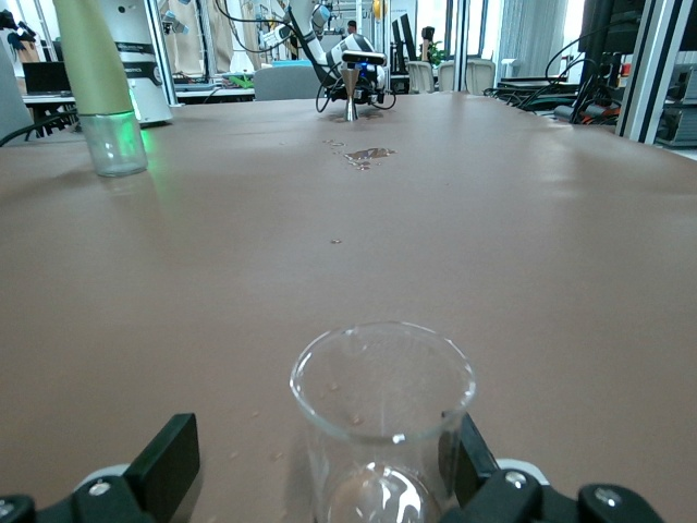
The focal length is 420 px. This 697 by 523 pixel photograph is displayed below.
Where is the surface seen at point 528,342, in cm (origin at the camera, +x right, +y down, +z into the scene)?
(9.4, 4.2, 22.3)

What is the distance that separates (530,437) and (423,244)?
194mm

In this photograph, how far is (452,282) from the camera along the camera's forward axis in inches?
11.19

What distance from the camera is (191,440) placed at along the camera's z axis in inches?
5.60

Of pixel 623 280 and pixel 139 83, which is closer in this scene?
pixel 623 280

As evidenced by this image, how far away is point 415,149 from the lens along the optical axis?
68.6 cm

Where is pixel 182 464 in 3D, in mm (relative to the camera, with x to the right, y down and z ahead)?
(-54, 65, 134)

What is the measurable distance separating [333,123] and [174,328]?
83.4cm

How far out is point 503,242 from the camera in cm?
34.1

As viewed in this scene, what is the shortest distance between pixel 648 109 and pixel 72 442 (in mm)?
751

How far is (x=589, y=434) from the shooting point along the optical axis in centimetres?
16.9

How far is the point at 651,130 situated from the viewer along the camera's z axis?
2.000 feet

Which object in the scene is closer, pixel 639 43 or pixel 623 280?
pixel 623 280

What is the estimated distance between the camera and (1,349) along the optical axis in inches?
9.29

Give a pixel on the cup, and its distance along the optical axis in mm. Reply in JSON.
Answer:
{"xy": [381, 414], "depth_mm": 181}

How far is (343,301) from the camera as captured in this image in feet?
0.879

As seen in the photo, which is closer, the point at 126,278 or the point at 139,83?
the point at 126,278

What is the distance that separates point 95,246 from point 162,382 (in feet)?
0.726
